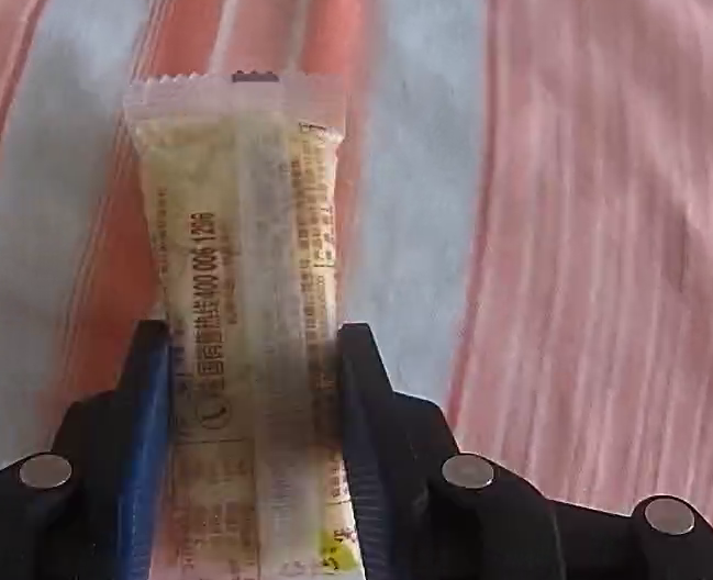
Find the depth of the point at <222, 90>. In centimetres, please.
~11.9 cm

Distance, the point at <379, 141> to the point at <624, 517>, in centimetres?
~9.2 cm

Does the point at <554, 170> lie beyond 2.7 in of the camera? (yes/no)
Yes

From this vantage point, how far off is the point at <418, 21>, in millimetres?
~148 mm

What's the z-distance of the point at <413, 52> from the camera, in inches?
~5.8 in

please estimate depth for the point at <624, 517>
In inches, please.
~3.3 in

